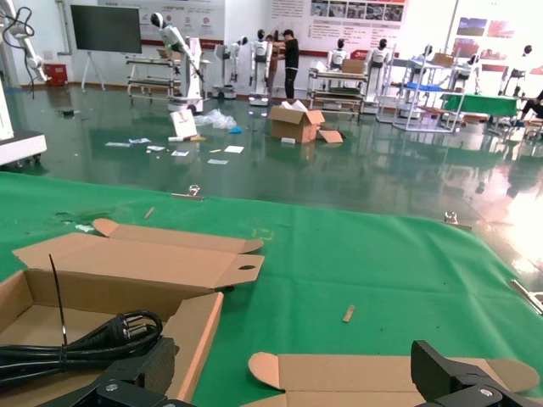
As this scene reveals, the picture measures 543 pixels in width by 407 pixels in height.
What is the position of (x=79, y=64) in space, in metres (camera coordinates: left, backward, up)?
(3.331, -5.647, 2.422)

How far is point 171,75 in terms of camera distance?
17.148 ft

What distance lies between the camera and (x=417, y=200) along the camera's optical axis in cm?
280.7

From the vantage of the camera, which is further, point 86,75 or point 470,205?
point 86,75

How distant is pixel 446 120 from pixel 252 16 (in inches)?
138.00

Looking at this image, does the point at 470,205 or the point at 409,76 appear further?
the point at 409,76

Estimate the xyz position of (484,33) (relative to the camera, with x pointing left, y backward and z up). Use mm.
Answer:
(-3140, -4896, 2570)

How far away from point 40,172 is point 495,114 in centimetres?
538.4

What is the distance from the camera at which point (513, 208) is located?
2763 mm

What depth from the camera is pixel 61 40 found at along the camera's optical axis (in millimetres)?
5418

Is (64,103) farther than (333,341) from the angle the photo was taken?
Yes

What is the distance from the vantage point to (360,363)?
0.37m

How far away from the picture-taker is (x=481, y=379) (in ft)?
0.36

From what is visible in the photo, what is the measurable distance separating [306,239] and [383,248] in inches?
5.50

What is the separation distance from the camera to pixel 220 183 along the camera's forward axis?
287.5 centimetres

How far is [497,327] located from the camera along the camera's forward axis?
43.4 centimetres

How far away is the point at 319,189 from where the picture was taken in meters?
2.90

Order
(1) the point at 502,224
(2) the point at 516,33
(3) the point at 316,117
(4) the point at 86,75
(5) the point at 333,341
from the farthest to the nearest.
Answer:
(4) the point at 86,75
(2) the point at 516,33
(3) the point at 316,117
(1) the point at 502,224
(5) the point at 333,341

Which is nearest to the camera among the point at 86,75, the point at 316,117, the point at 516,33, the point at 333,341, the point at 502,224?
the point at 333,341

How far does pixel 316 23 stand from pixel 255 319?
19.217ft

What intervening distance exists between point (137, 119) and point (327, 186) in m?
2.96

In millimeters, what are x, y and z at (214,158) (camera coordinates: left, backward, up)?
(607, -3423, 490)

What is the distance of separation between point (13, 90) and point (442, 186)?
20.214 ft
